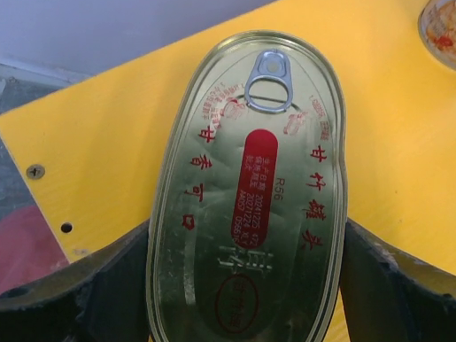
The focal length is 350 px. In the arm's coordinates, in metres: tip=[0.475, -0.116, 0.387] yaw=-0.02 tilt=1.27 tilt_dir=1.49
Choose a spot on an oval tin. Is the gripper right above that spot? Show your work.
Oval tin: pixel (250, 213)
Going straight down, the gripper lands at: (248, 222)
Offset right in the picture ≈ -0.003 m
Offset up in the picture ≈ -0.001 m
Picture right, in the arm's axes = (cos(yaw), sin(yaw)) = (cos(-0.02), sin(-0.02)) = (1.000, -0.020)
Picture up, in the arm's axes = (-sin(yaw), cos(yaw)) = (0.020, 1.000)
Move = offset right × picture right + offset up × picture up = -0.003 × (1.000, -0.020) + (-0.001) × (0.020, 1.000) = (-0.003, -0.001) m
New position = tip + move = (0.475, -0.116) + (-0.003, -0.001) = (0.472, -0.117) m
Distance to move = √((-0.003)² + (-0.001)²) = 0.003 m
Lined up (within 0.02 m)? 0.003 < 0.02, so yes
